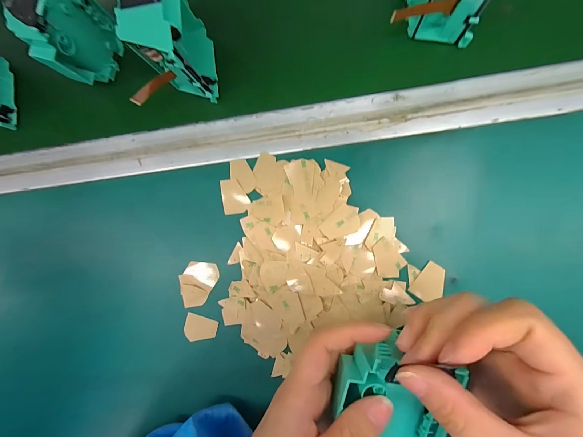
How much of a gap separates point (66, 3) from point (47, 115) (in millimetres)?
145

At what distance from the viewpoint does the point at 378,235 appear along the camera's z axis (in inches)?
8.89

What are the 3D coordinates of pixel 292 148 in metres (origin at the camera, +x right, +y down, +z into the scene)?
(0.001, -0.059, 0.241)

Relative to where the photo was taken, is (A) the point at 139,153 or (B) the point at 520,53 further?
(B) the point at 520,53

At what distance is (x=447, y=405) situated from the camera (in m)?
0.13

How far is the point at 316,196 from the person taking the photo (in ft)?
0.77

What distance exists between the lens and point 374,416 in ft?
0.50

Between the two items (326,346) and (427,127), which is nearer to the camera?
(326,346)

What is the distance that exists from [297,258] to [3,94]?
12.99 inches

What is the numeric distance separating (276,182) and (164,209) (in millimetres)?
332

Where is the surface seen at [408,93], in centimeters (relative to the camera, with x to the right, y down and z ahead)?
(9.4, -10.1, 23.0)

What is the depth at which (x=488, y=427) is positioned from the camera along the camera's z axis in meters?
0.12

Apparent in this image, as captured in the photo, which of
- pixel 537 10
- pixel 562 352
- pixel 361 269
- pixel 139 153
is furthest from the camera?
pixel 537 10

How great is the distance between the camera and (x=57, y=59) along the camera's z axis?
21.9cm

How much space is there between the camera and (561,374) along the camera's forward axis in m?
0.11

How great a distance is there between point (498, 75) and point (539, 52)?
19.7 centimetres

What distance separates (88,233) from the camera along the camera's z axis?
1.350 ft

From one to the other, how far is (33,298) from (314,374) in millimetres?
403

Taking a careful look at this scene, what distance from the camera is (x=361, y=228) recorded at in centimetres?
22.7

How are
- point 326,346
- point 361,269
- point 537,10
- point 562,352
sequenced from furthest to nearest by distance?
1. point 537,10
2. point 361,269
3. point 326,346
4. point 562,352

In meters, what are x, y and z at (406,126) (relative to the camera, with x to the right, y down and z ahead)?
(0.093, -0.074, 0.230)

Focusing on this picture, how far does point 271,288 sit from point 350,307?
0.213 feet

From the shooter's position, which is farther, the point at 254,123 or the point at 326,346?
the point at 254,123
